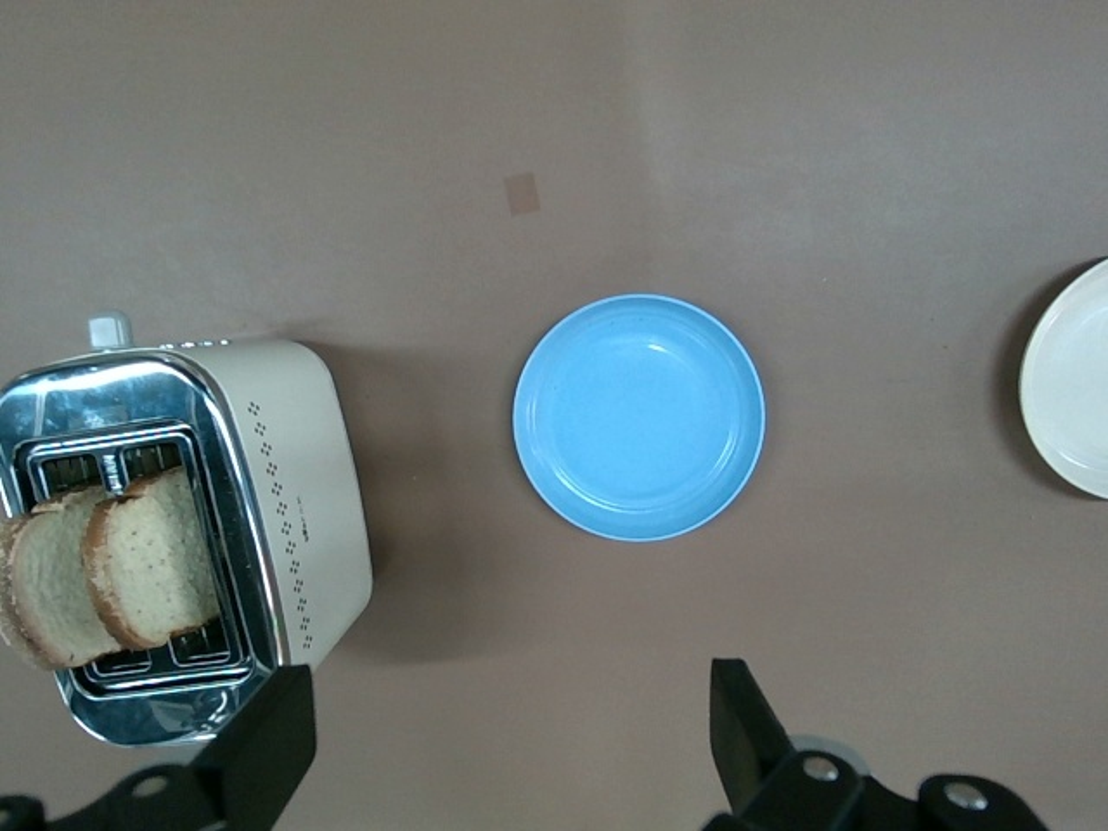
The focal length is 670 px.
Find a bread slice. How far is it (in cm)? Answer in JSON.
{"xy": [148, 561], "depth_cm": 38.5}
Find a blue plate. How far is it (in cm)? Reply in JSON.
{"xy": [641, 402], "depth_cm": 54.4}
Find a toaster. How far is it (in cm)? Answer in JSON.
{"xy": [244, 414], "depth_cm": 40.9}
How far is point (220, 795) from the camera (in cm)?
11.1
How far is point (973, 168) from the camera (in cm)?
51.0
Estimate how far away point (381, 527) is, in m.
0.582
